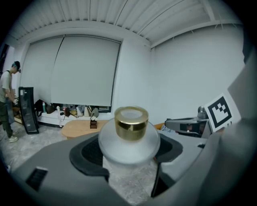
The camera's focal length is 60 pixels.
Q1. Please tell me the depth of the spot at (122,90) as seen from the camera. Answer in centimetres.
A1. The z-distance from the camera to the spot at (122,90) is 154.7 centimetres.

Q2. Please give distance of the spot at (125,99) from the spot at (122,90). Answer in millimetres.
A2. In the real scene, the spot at (125,99) and the spot at (122,90) are separated by 257 millimetres, point to point.

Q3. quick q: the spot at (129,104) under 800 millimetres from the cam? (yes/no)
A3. no

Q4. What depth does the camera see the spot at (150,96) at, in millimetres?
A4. Seen from the camera, the spot at (150,96) lies at a depth of 1827 millimetres.

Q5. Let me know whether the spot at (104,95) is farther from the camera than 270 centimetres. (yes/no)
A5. no

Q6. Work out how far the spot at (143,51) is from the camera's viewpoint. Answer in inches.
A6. The camera sees the spot at (143,51) at a depth of 63.4 inches.

